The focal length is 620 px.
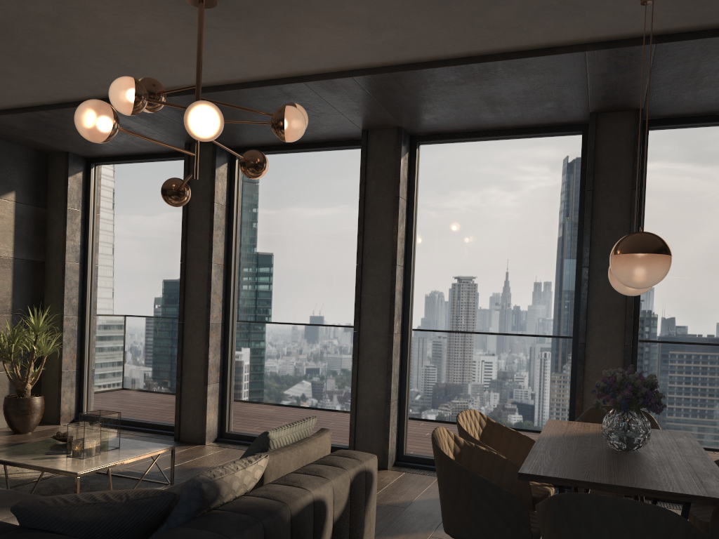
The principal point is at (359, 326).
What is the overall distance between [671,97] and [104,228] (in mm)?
5732

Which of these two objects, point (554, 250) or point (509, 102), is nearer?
point (509, 102)

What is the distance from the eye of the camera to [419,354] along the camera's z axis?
5.66 m

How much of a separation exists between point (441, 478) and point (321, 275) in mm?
3555

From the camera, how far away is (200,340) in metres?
6.20

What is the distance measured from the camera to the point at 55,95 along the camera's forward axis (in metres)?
5.11

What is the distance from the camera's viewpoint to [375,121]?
17.3 ft

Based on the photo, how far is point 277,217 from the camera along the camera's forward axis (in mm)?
6185

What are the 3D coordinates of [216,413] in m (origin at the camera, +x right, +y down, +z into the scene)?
(-1.45, 0.88, 6.30)

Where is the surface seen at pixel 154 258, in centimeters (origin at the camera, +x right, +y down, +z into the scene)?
(-223, -74, 674)

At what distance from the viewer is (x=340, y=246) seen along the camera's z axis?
594 centimetres

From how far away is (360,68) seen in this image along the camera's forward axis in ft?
14.0

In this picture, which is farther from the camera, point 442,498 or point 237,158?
point 237,158

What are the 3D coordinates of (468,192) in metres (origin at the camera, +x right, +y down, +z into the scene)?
(0.97, -1.18, 5.49)

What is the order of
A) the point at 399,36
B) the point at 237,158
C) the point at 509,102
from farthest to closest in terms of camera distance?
the point at 237,158 → the point at 509,102 → the point at 399,36

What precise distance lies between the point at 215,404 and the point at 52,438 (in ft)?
5.91

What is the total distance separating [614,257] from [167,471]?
156 inches

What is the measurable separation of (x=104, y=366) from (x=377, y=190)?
3757mm

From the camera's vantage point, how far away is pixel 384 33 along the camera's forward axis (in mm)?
3734

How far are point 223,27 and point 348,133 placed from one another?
205 cm

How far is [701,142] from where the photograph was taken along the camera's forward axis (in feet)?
15.8

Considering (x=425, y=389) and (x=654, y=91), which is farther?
(x=425, y=389)

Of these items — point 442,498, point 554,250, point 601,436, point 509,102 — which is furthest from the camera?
point 554,250
